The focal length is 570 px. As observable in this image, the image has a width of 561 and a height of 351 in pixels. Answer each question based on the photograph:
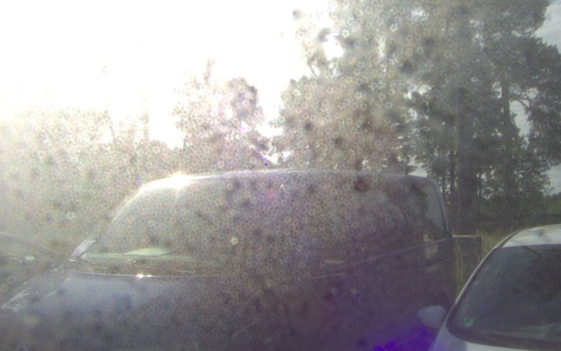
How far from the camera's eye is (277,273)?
3.27 metres

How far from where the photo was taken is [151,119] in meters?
35.3

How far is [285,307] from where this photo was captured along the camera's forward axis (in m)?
3.25

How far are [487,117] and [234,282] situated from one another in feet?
141

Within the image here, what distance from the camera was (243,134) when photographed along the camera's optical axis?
212 feet

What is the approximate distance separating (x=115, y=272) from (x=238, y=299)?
834 mm

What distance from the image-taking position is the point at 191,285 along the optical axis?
9.79 feet

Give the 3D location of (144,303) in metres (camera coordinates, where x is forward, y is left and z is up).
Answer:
(2.91, 0.70, -0.63)

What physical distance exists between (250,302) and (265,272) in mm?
206

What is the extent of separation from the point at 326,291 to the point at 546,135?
145 feet

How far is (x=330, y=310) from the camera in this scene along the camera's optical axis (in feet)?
12.2

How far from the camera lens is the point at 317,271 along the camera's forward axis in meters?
3.35

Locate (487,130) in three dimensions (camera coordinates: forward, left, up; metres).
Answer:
(42.33, -15.61, 3.23)

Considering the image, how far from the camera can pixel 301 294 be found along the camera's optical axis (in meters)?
3.44

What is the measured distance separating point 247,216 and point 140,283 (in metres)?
1.97

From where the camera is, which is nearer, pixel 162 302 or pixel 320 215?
pixel 162 302

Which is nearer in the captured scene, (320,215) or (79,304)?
(79,304)

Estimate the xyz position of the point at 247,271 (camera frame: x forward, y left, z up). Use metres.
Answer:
(3.17, 0.18, -0.52)

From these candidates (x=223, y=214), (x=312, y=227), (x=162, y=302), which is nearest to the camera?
(x=162, y=302)

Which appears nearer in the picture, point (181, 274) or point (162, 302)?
point (162, 302)

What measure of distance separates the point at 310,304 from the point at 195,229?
1.84 m

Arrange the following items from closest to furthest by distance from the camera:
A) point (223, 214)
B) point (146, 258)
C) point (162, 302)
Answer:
point (162, 302), point (146, 258), point (223, 214)

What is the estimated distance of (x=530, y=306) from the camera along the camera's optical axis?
389 centimetres
